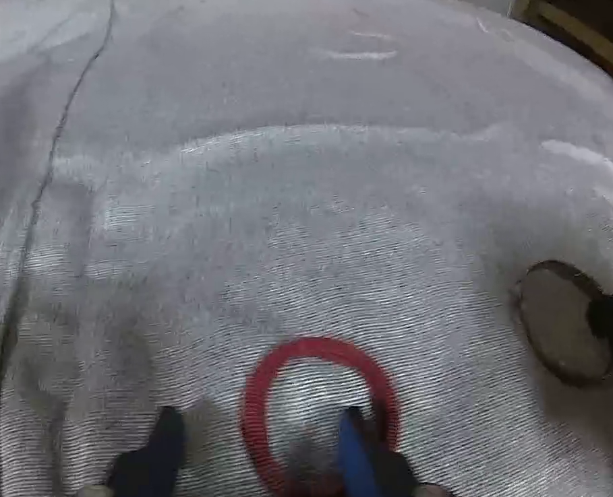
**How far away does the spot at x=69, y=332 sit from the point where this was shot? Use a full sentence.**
The depth at the spot at x=69, y=332 is 13.4 cm.

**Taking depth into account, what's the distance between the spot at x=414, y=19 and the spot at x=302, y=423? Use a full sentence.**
The distance separating the spot at x=414, y=19 and the spot at x=302, y=423 is roughly 45.8 cm.

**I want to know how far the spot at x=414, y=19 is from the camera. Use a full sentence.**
From the lens, the spot at x=414, y=19 is about 41.8 cm away.

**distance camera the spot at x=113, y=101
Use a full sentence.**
From the viewpoint of this photo, the spot at x=113, y=101 is 24.4 cm away.

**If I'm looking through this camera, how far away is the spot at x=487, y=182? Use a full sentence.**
Seen from the camera, the spot at x=487, y=182 lies at a depth of 21.0 cm.

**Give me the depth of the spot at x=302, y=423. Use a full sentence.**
Along the camera's viewing axis, the spot at x=302, y=423 is 12.1 cm out.

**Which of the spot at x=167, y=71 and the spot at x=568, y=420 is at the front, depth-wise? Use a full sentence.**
In the comparison between the spot at x=167, y=71 and the spot at x=568, y=420, the closer to the camera is the spot at x=568, y=420.

